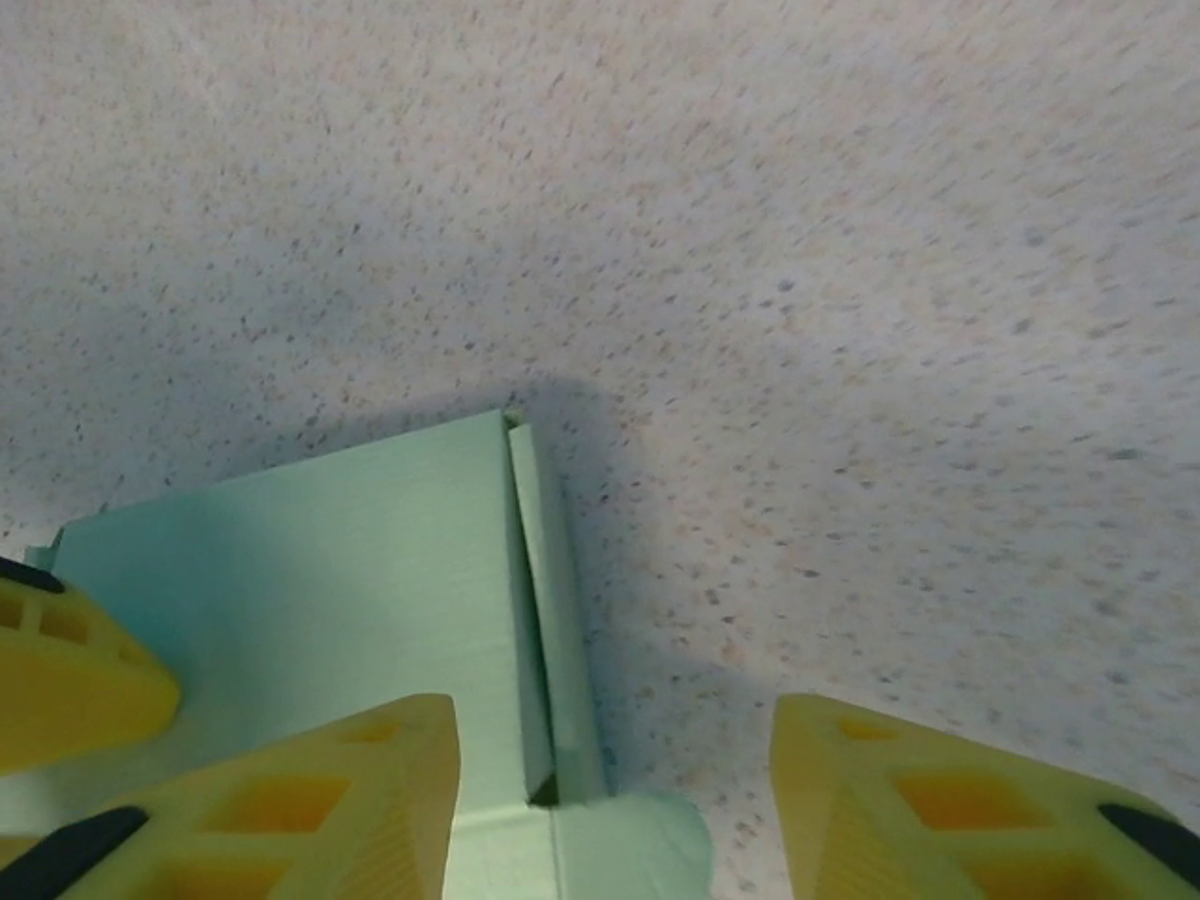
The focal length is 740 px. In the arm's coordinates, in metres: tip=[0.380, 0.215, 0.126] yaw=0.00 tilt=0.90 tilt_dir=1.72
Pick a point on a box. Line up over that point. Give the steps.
Box: pixel (319, 582)
Where the gripper would land: (693, 759)
Offset right in the image ≈ -0.088 m
Offset up in the image ≈ 0.042 m
Image right, in the arm's axes = (cos(yaw), sin(yaw)) = (cos(0.00), sin(0.00)) = (1.000, 0.000)
Image up, in the arm's axes = (-sin(yaw), cos(yaw)) = (0.000, 1.000)
Move = offset right · image right + offset up · image up = -0.088 · (1.000, 0.000) + 0.042 · (0.000, 1.000) = (-0.088, 0.042) m
Goal = tip + move = (0.380, 0.215) + (-0.088, 0.042) = (0.292, 0.257) m
Length of the move = √((-0.088)² + 0.042²) = 0.098 m
Already lined up (within 0.02 m)? 0.098 ≥ 0.02, so no
